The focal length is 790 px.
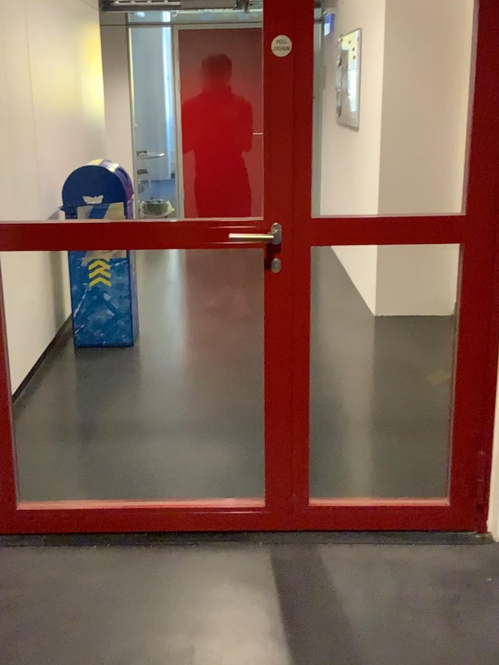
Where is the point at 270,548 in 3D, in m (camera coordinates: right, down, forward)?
(0.07, 0.72, 2.69)

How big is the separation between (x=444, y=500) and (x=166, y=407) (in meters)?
1.51

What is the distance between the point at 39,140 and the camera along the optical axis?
4253 mm

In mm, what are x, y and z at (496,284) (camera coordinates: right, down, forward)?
(773, -149, 2507)

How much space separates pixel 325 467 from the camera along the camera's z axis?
327cm

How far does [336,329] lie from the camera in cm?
468

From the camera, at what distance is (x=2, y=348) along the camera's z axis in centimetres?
273

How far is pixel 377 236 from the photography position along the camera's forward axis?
2529mm

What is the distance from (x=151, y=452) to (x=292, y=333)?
1138 millimetres

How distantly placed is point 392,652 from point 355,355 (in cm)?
234

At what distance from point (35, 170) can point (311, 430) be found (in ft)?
6.62

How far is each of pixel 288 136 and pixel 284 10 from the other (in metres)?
0.36

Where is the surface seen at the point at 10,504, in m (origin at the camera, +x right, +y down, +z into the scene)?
(-0.82, 0.59, 2.72)

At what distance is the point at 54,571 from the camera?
256cm

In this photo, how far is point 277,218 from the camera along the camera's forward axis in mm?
2443

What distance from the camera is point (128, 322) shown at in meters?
4.75

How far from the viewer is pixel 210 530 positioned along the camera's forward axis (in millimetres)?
2748

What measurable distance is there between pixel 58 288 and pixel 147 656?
2921mm
